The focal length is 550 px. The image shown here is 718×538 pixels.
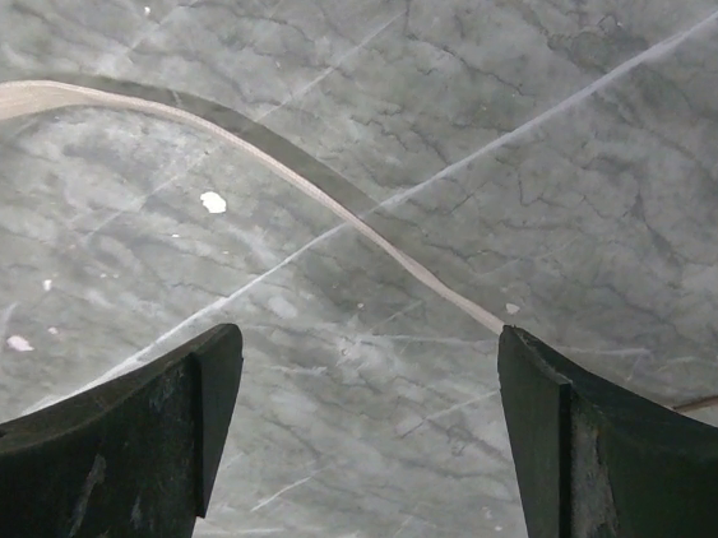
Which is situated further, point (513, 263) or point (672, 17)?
point (513, 263)

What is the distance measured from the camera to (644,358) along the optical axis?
0.570ft

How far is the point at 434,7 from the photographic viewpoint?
0.142m

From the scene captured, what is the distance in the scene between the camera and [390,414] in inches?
7.67

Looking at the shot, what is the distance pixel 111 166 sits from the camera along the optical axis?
171 millimetres

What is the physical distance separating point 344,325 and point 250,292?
0.033 m

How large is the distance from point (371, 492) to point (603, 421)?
149mm

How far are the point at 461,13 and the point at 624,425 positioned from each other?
0.361ft

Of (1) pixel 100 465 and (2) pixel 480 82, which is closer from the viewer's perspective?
(1) pixel 100 465

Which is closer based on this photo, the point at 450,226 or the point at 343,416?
the point at 450,226

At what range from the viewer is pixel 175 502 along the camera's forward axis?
113mm

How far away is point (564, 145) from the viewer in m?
0.151

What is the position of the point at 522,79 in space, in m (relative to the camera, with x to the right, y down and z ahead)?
(0.044, -0.051, 0.146)

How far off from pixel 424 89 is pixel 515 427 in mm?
91

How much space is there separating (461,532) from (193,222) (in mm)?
154

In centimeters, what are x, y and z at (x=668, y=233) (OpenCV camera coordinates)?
(9.1, -1.0, 15.7)

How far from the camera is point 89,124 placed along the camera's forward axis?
0.166 m

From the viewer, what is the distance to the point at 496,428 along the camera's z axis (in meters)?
0.192

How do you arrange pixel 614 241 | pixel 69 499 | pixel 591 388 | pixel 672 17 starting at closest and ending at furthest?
pixel 69 499 → pixel 591 388 → pixel 672 17 → pixel 614 241

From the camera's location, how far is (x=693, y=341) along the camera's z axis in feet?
0.555

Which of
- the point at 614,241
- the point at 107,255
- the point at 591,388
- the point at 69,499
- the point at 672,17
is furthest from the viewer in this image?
the point at 107,255

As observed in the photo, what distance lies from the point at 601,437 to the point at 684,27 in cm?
11.4

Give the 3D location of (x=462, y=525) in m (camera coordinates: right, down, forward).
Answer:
(0.040, 0.100, 0.212)
